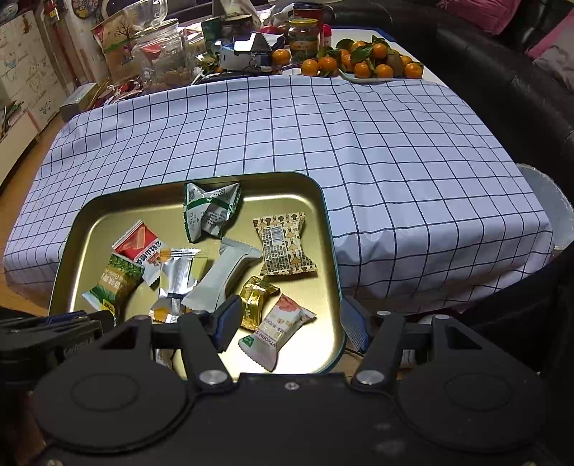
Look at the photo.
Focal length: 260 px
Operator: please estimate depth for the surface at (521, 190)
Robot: 29.3 cm
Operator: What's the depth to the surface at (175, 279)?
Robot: 23.1 cm
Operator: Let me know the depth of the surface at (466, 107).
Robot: 42.7 cm
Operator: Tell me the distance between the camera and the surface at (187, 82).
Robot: 52.2 cm
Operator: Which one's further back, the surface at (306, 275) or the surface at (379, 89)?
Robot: The surface at (379, 89)
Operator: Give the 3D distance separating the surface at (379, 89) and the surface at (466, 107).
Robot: 19.2 cm
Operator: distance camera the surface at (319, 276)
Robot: 24.5 cm
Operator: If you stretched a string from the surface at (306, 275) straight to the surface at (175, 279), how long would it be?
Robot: 12.3 cm
